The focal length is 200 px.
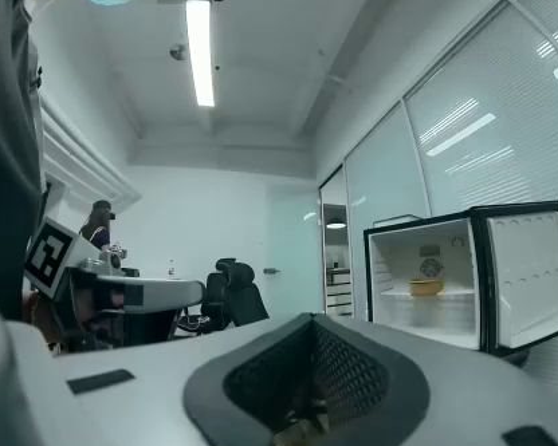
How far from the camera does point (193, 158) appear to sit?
3.089 m

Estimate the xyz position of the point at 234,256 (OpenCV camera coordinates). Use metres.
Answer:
(-0.629, 0.463, 2.819)

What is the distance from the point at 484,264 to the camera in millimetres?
384

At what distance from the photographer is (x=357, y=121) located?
6.697 ft

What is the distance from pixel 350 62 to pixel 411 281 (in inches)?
108.05

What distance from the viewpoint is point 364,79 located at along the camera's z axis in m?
1.869

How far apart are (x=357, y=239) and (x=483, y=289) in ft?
5.396

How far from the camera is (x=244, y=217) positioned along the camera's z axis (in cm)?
298.4

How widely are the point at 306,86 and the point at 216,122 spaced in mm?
1673

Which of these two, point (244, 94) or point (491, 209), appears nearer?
point (491, 209)

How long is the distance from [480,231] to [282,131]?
3533 millimetres

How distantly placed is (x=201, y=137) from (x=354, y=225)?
2.805 m

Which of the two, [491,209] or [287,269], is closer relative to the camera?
[491,209]

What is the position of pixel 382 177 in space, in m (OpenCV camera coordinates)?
(0.915, -0.412, 1.615)

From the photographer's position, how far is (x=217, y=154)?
3174 millimetres

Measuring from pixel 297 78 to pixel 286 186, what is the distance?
1.615 meters

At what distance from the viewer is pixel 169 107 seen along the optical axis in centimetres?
278.8

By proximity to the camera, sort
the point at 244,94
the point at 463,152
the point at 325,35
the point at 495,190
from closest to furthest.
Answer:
the point at 495,190, the point at 463,152, the point at 325,35, the point at 244,94

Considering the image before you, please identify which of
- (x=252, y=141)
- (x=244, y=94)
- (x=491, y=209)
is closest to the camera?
(x=491, y=209)

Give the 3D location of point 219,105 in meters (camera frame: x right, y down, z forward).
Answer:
(-0.976, -1.812, 2.896)

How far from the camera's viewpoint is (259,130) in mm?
3409

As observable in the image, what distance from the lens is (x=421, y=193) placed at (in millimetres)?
1168

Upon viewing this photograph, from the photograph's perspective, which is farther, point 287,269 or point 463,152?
point 287,269
